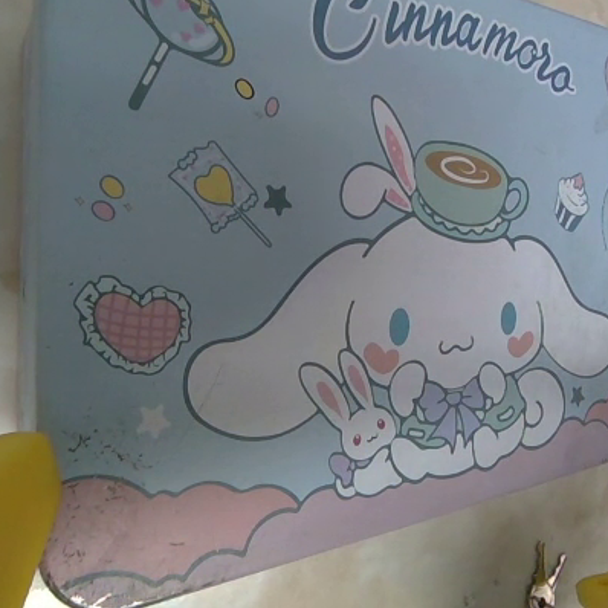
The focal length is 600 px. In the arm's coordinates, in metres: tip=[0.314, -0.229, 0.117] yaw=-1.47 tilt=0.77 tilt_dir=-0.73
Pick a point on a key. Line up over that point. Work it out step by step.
Key: at (546, 585)
Spot straight below the gripper: (270, 427)
Error right in the picture ≈ 0.179 m
Error up in the picture ≈ -0.114 m
Picture right, in the arm's axes = (cos(yaw), sin(yaw)) = (cos(-1.47), sin(-1.47)) = (0.101, -0.995)
Picture up, in the arm's axes = (-sin(yaw), cos(yaw)) = (0.995, 0.101)
Move = error right × picture right + error up × picture up = 0.179 × (0.101, -0.995) + (-0.114) × (0.995, 0.101) = (-0.095, -0.190) m
Goal = tip + move = (0.314, -0.229) + (-0.095, -0.190) = (0.219, -0.419) m
Distance to move = √((-0.095)² + (-0.190)²) = 0.212 m
Already lined up (within 0.02 m)? 0.212 ≥ 0.02, so no
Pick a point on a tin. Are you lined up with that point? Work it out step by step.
Tin: at (333, 184)
Spot straight below the gripper: (270, 427)
Error right in the picture ≈ 0.013 m
Error up in the picture ≈ 0.049 m
Picture right, in the arm's axes = (cos(yaw), sin(yaw)) = (cos(-1.47), sin(-1.47)) = (0.101, -0.995)
Picture up, in the arm's axes = (-sin(yaw), cos(yaw)) = (0.995, 0.101)
Move = error right × picture right + error up × picture up = 0.013 × (0.101, -0.995) + 0.049 × (0.995, 0.101) = (0.050, -0.008) m
Goal = tip + move = (0.314, -0.229) + (0.050, -0.008) = (0.364, -0.237) m
Distance to move = √(0.050² + (-0.008)²) = 0.051 m
Lined up (within 0.02 m)? 0.051 ≥ 0.02, so no
